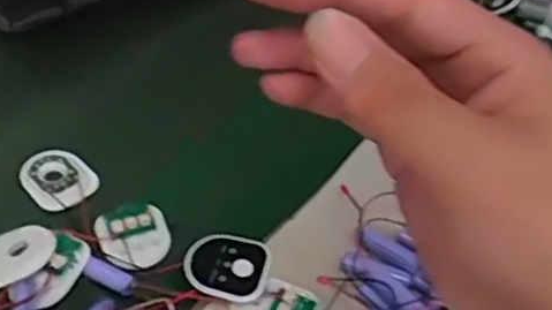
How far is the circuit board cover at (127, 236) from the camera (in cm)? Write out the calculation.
Opposite edges: (94, 234), (171, 234)
Physical size ≈ 5.6 cm
Size in the image = 171 - 94 = 77 px
Focal length ≈ 720 px
Depth = focal length * physical size / size in the image = 720 * 5.6 / 77 = 52.4 cm
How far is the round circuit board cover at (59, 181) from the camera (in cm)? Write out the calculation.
Opposite edges: (32, 155), (80, 203)
Physical size ≈ 5.3 cm
Size in the image = sqrt((80 - 32)^2 + (203 - 155)^2) = 68 px
Depth = focal length * physical size / size in the image = 720 * 5.3 / 68 = 56.1 cm
